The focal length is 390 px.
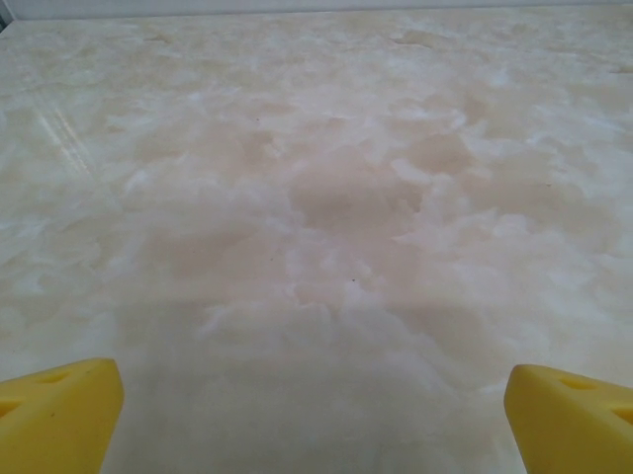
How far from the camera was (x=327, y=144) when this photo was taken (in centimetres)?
23.9

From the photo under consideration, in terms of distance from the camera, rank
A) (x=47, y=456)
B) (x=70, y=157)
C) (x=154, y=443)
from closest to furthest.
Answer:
(x=47, y=456)
(x=154, y=443)
(x=70, y=157)

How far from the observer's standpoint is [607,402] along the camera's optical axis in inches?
2.82

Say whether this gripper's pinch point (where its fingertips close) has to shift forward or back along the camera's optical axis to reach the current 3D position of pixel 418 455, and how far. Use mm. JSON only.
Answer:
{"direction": "forward", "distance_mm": 42}

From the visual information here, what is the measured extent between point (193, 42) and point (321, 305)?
10.51 inches

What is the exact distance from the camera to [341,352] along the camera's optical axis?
0.522 feet

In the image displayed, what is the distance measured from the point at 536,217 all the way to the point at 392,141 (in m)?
0.09

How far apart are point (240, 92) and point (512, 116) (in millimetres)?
185

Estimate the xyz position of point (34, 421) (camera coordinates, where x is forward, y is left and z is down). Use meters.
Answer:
(0.067, 0.048, 0.031)

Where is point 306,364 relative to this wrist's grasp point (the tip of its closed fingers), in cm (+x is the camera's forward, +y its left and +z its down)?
(6.2, 0.2, 1.6)

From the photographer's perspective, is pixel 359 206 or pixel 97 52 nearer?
pixel 359 206

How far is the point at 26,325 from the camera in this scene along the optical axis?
16.9 centimetres

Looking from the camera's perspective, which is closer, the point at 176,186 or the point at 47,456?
the point at 47,456

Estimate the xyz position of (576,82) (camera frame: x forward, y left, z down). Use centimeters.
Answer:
(27.5, -19.0, -11.3)

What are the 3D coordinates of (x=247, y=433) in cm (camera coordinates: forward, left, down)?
(14.1, 2.3, 7.1)

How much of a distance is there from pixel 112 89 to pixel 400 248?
0.789 ft

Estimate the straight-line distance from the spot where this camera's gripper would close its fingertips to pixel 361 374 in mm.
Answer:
66

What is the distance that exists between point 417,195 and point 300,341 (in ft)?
0.34

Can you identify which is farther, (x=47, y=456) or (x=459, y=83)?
(x=459, y=83)

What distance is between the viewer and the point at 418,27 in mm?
331

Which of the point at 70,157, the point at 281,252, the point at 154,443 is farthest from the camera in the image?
the point at 70,157

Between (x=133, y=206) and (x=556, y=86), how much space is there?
292 mm

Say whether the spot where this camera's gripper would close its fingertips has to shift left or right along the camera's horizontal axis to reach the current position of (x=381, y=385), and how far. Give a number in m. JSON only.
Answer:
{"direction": "right", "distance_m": 0.027}

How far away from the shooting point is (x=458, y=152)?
232mm

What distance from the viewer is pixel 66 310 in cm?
17.3

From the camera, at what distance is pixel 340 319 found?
0.552 ft

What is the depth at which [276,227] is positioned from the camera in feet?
0.66
